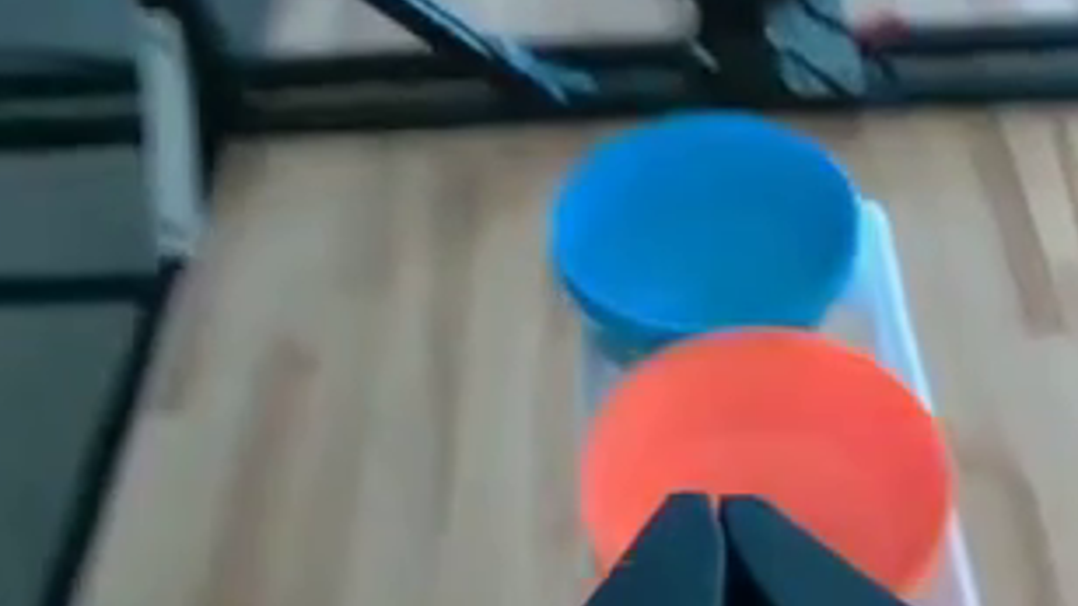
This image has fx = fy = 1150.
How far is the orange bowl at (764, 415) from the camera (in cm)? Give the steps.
Real span ≈ 12.0 cm
Edge pixels: (588, 434), (950, 473)
Span in pixels = √((950 − 588)² + (473 − 434)²) = 364 px
Distance = focal length × real span ÷ span in pixels = 1150 × 12.0 ÷ 364 = 37.9 cm
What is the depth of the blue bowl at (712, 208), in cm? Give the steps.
Real span ≈ 12.3 cm
Edge pixels: (555, 252), (859, 202)
Span in pixels = √((859 − 555)² + (252 − 202)²) = 308 px
Distance = focal length × real span ÷ span in pixels = 1150 × 12.3 ÷ 308 = 45.9 cm
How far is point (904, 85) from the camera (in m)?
0.782
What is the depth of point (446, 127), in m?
0.808
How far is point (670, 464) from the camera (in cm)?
42.5
